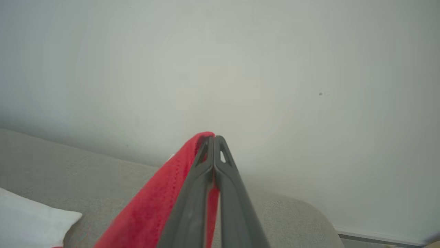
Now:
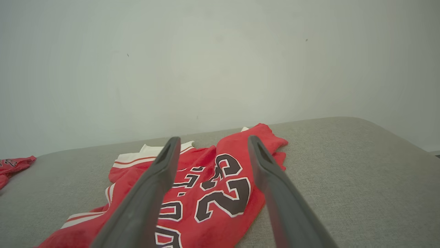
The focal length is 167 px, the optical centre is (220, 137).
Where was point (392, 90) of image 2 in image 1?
[386, 181]
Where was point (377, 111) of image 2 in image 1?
[360, 194]
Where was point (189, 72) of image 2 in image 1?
[153, 63]
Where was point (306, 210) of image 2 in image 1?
on the gripper
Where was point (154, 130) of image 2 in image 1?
[83, 118]
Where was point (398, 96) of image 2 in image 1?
[387, 188]
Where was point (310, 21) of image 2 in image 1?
[352, 68]
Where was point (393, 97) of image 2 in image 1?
[382, 188]
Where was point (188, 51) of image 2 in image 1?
[159, 28]
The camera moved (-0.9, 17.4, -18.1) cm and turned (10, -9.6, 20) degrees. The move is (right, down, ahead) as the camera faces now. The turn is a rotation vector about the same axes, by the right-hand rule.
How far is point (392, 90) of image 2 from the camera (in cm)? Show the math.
Same point in image 1: (386, 181)
Lens distortion: too large to triangulate
Estimated depth ≈ 54.2 cm
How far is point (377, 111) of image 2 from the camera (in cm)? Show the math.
Same point in image 1: (360, 194)
Lens distortion: too large to triangulate
Estimated depth ≈ 57.6 cm
